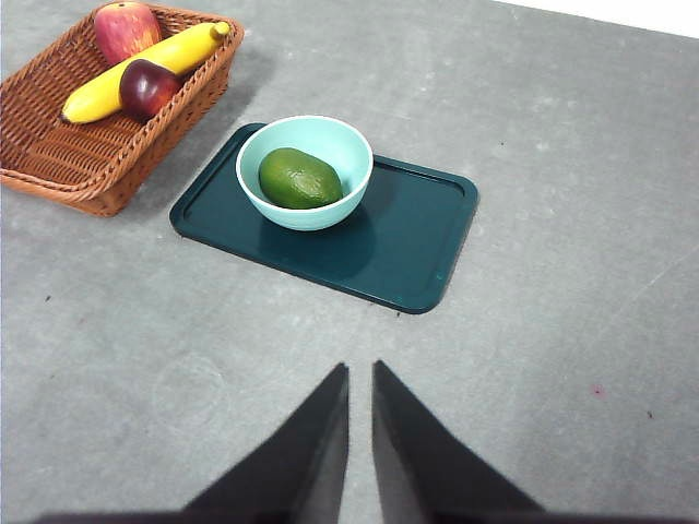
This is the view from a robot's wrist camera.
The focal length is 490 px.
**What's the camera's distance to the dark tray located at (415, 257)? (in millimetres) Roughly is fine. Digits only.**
440

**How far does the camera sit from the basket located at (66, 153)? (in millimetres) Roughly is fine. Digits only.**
521

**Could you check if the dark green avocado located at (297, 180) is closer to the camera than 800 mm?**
Yes.

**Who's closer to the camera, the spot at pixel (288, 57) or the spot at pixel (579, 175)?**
spot at pixel (579, 175)

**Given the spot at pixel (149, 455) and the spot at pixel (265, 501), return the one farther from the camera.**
spot at pixel (149, 455)

